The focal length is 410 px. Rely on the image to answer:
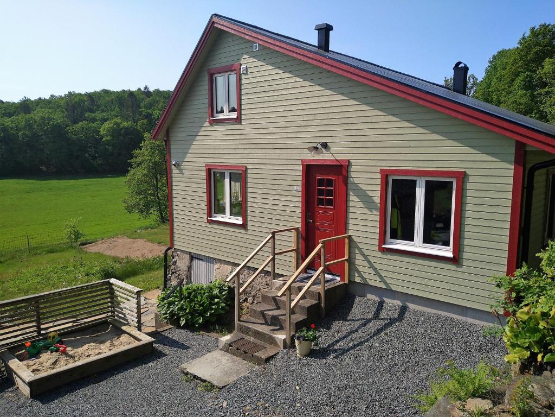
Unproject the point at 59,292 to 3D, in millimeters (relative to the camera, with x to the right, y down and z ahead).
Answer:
(-4717, 1827, 8977)

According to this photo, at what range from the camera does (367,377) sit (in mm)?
6320

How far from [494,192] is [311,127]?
406 centimetres

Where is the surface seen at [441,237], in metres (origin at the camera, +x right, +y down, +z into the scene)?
(3.10, 0.55, 7.83)

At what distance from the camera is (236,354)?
25.8ft

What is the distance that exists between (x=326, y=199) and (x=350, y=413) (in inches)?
192

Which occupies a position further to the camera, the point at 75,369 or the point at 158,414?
the point at 75,369

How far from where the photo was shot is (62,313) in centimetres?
906

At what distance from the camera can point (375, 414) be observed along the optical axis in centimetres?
547

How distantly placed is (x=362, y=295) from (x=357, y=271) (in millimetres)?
514

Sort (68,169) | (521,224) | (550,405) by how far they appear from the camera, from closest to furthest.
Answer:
(550,405), (521,224), (68,169)

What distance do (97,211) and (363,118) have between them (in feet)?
122

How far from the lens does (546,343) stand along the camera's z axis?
16.2 feet

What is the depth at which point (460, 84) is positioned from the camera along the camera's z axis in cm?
1455

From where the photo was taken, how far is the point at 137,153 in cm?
3125

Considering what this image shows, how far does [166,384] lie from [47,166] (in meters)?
72.2

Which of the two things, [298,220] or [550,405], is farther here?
[298,220]

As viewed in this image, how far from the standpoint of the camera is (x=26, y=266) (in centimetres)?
1975

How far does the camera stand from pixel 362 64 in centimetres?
1196

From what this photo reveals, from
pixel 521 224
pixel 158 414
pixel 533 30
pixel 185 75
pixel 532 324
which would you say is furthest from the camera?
pixel 533 30

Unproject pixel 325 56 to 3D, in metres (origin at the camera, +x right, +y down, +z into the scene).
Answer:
(1.03, -3.24, 8.86)

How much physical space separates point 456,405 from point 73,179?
67.9 m

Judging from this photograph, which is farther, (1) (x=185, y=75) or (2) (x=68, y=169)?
(2) (x=68, y=169)
